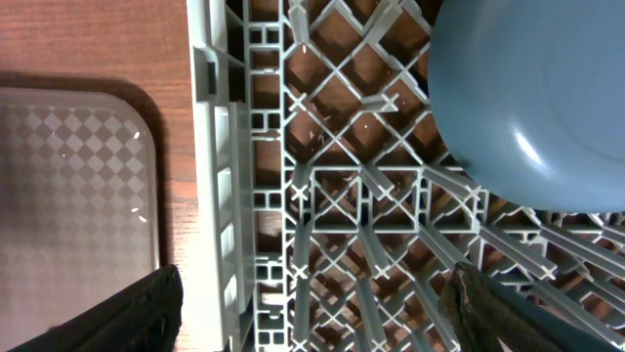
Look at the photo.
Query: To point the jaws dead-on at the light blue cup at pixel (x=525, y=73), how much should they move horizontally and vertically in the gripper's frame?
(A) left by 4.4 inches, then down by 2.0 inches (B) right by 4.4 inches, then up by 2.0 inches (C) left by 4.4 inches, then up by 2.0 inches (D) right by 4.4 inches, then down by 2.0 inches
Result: B
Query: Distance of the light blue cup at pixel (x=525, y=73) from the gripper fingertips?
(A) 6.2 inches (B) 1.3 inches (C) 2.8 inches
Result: A
